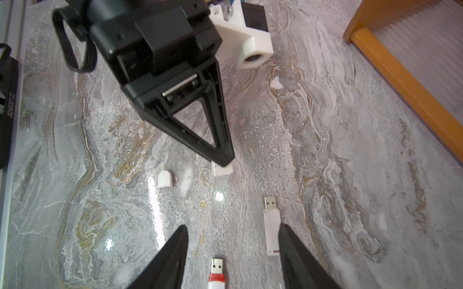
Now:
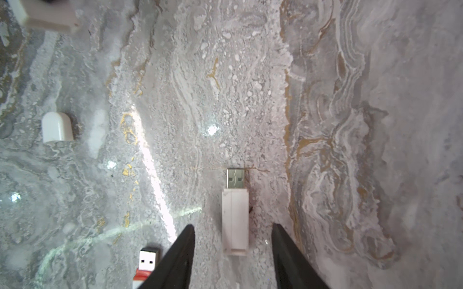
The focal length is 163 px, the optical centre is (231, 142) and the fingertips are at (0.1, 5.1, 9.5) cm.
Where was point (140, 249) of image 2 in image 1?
[211, 259]
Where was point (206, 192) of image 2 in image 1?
[252, 214]
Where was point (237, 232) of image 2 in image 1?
[272, 239]
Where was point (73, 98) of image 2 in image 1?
[174, 162]
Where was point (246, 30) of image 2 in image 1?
[266, 124]
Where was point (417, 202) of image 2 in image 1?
[383, 211]
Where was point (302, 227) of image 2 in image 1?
[316, 235]
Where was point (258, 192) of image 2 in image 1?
[284, 212]
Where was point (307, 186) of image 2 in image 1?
[314, 206]
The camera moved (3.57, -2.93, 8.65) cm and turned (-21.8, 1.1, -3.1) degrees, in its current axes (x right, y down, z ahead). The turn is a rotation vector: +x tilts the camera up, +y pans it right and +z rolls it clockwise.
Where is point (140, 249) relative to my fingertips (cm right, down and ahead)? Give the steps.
Same point in image 1: (211, 259)
Lens distortion: small
Without the rotation = (211, 259) rotated by (21.8, -1.1, 3.1) degrees = (208, 181)
Shift in x = 208 - 140 = 68 px
Pixels from centre = 208 - 231 = -23 px
Depth = (focal length * move right - pixels from centre * move ahead) / shift = (163 * 3.57 - (-23) * 8.65) / 68 = (581.91 - (-198.95)) / 68 = 780.86 / 68 = 11.5 cm
Right of the camera ≈ -6.4 cm
Down from the camera ≈ 7.1 cm
Offset = (right, down, depth) - fingertips = (-6.4, 7.1, 11.5) - (0.1, 5.1, 9.5) = (-6.5, 2.0, 2.0) cm
Would the fingertips close on that exact spot? no
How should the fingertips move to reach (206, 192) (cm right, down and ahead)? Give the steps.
Same point in image 1: (252, 214)
Lens distortion: small, but non-square pixels can throw off triangulation
Depth by eye ≈ 11.4 cm
Right of the camera ≈ -1.8 cm
Down from the camera ≈ 3.3 cm
Offset = (right, down, depth) - fingertips = (-1.8, 3.3, 11.4) - (0.1, 5.1, 9.5) = (-1.9, -1.8, 1.9) cm
Would the fingertips close on that exact spot? no
